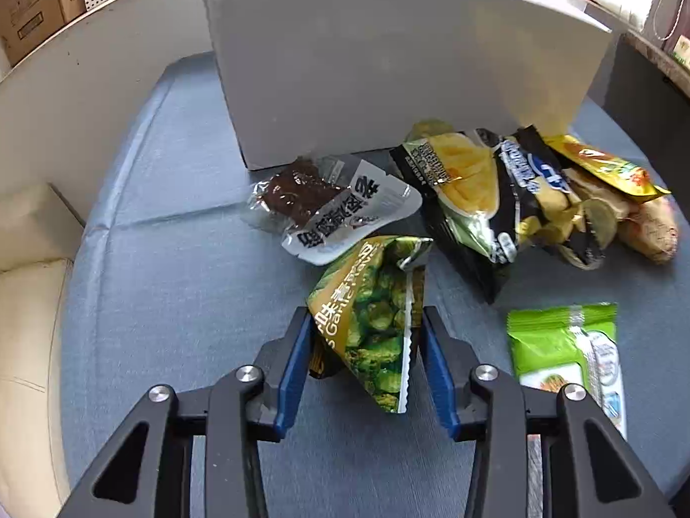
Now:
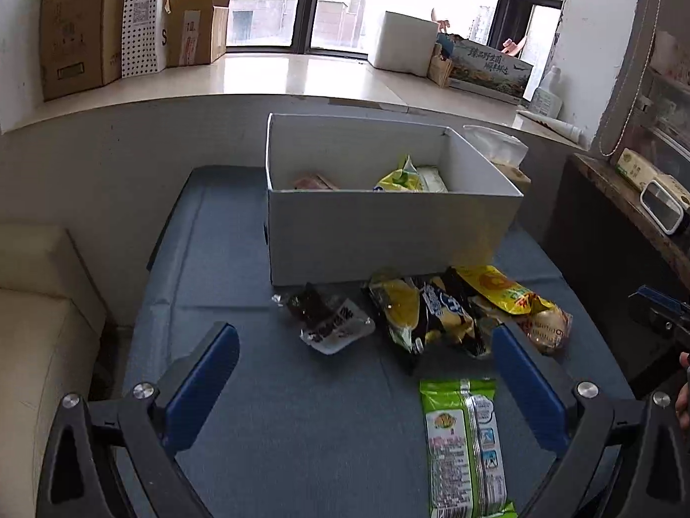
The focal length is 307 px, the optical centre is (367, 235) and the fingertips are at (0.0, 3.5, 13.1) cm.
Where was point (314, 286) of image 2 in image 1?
[310, 159]
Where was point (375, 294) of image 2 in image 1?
[417, 159]
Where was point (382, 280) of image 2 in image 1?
[427, 135]
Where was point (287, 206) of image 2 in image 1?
[237, 11]
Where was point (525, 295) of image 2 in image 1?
[637, 170]
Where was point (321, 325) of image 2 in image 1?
[320, 217]
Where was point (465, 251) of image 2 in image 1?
[532, 113]
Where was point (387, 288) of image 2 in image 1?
[437, 148]
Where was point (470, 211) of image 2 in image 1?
[539, 47]
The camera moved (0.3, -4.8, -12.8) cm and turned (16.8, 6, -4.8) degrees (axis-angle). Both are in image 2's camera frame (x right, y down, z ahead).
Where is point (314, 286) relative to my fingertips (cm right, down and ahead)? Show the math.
Match in image 1: (310, 159)
Lens distortion: small
Corrected for the turn = (310, 159) rotated by (-16.8, -6, 4.8) degrees = (281, 244)
Shift in y = 244 - 286 = -42 px
Pixels from centre = 244 - 235 = 9 px
Depth = (focal length * move down - pixels from centre * move ahead) / shift = (307 * (-4.8) - 9 * (-12.8)) / (-42) = (-1473.6 - (-115.2)) / (-42) = -1358.4 / (-42) = 32.3 cm
Right of the camera ~ -5.8 cm
Down from the camera ~ 5.4 cm
From the fingertips = (right, down, depth) - fingertips = (-5.8, 5.4, 32.3) - (0.0, 3.5, 13.1) = (-5.8, 1.9, 19.2) cm
If I closed now, would that point be between the fingertips? no
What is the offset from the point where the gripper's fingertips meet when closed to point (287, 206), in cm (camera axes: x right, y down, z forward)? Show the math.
Match in image 1: (237, 11)
Lens distortion: too large to triangulate
Depth ~ 25.4 cm
Right of the camera ~ -6.8 cm
Down from the camera ~ -2.5 cm
From the fingertips = (right, down, depth) - fingertips = (-6.8, -2.5, 25.4) - (0.0, 3.5, 13.1) = (-6.8, -6.0, 12.3) cm
If I closed now, would that point be between the fingertips? no
